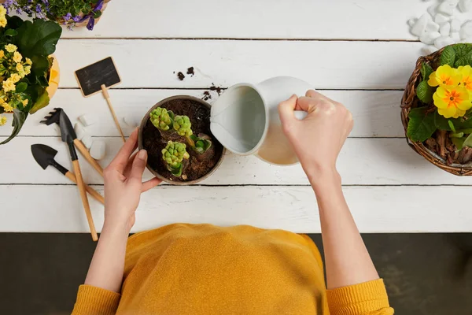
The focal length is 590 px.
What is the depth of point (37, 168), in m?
0.982
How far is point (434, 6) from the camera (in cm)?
97.1
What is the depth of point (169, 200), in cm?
98.2
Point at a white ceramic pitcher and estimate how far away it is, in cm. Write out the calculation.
Location: (256, 119)
Edges: (223, 146), (304, 81)
Size in pixels = sqrt((304 - 223)^2 + (146 - 81)^2) = 104 px
Actual size: about 14.5 cm
Distance from the camera = focal length * actual size / size in pixels = 590 * 14.5 / 104 = 82.3 cm
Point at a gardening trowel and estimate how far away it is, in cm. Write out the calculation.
Location: (69, 141)
Edges: (57, 108), (96, 240)
Size in pixels = sqrt((96 - 57)^2 + (240 - 108)^2) = 138 px
Actual size: about 22.5 cm
Distance from the camera = focal length * actual size / size in pixels = 590 * 22.5 / 138 = 96.2 cm
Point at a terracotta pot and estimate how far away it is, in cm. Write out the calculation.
Location: (142, 146)
Edges: (161, 101), (193, 183)
Size in pixels = sqrt((193 - 161)^2 + (183 - 101)^2) = 88 px
Actual size: about 13.0 cm
Distance from the camera = focal length * actual size / size in pixels = 590 * 13.0 / 88 = 87.2 cm
